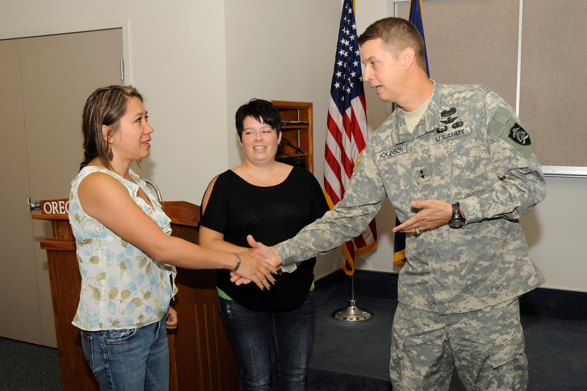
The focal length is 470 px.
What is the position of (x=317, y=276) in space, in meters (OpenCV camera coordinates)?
(0.22, 0.73, 4.25)

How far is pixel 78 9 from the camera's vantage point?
353 cm

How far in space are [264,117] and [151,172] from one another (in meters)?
1.49

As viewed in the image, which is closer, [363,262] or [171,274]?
[171,274]

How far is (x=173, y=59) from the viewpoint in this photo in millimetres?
3236

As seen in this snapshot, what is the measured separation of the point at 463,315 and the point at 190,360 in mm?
1319

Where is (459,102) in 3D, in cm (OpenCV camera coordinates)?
(60, -33, 170)

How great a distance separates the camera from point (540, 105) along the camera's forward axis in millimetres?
3871

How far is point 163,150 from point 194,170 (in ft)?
0.96

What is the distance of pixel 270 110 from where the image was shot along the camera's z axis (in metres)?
2.24

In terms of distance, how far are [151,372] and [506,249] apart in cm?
136

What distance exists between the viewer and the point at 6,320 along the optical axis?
4027mm

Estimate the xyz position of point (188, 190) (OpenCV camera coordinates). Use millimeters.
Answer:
(-728, -35, 3266)

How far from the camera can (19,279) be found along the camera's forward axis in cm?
394

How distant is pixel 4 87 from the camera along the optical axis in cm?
386

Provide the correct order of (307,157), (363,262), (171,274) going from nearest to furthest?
(171,274), (307,157), (363,262)

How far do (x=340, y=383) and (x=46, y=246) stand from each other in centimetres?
187

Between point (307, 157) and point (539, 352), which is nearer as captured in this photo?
point (539, 352)

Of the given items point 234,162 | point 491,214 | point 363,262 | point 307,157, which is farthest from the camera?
point 363,262

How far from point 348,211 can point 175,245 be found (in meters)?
0.75

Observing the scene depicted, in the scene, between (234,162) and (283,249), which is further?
(234,162)

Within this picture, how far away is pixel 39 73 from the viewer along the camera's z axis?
3707mm

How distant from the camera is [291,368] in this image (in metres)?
2.12
